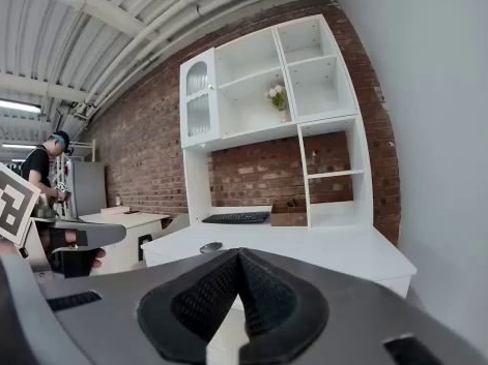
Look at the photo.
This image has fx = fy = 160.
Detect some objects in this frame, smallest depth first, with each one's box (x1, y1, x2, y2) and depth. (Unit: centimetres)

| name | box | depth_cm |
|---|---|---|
| white desk | [143, 223, 417, 297] | 39.7 |
| brown cardboard box | [270, 201, 308, 226] | 79.0 |
| black keyboard | [202, 212, 269, 224] | 92.0 |
| white desk | [80, 213, 168, 275] | 98.7 |

